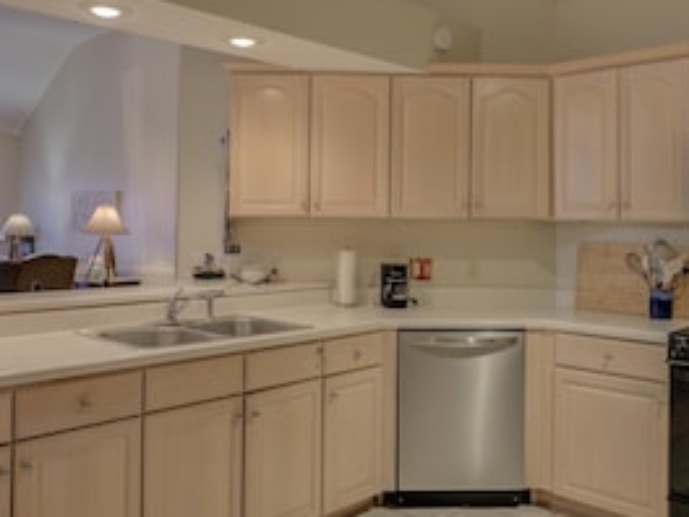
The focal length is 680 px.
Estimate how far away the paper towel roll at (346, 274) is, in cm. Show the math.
Opposite edges: (346, 248), (346, 307)
Physical size ~ 31.7 cm
Size in the image = 307 - 248 = 59 px
Depth = focal length * physical size / size in the image = 680 * 31.7 / 59 = 365.4 cm
